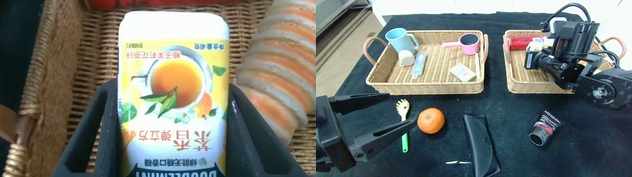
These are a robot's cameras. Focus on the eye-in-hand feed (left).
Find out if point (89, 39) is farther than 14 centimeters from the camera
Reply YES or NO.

YES.

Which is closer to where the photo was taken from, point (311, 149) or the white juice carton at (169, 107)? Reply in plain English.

Depth-wise, of point (311, 149) and the white juice carton at (169, 107), the nearer is the white juice carton at (169, 107).

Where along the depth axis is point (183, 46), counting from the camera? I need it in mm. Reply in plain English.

The camera is separated from point (183, 46) by 99 millimeters.

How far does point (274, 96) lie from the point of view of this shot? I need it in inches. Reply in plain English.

The range from the camera to point (274, 96) is 7.3 inches.

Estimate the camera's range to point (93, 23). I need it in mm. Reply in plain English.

From where the picture was taken, point (93, 23) is about 251 millimeters away.

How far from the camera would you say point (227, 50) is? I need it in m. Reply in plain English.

The camera sees point (227, 50) at a depth of 0.103 meters.

